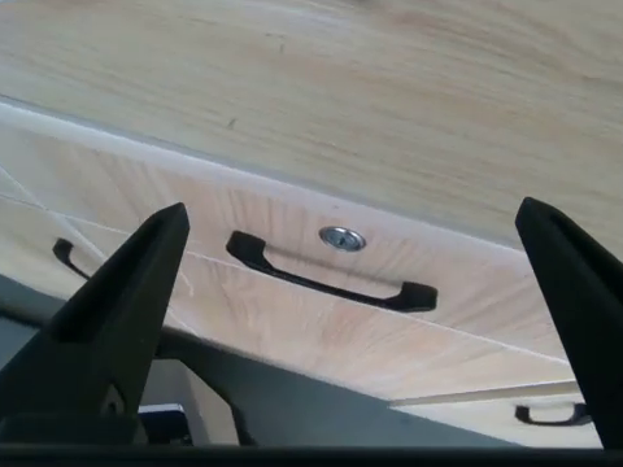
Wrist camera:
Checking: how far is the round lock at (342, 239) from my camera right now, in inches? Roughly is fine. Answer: 9
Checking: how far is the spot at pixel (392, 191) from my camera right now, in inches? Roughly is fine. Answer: 8
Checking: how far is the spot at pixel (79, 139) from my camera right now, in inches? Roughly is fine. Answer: 8
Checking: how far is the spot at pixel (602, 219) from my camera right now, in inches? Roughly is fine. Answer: 8
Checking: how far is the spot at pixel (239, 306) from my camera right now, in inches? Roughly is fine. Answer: 19
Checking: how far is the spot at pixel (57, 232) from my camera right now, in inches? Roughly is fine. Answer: 16
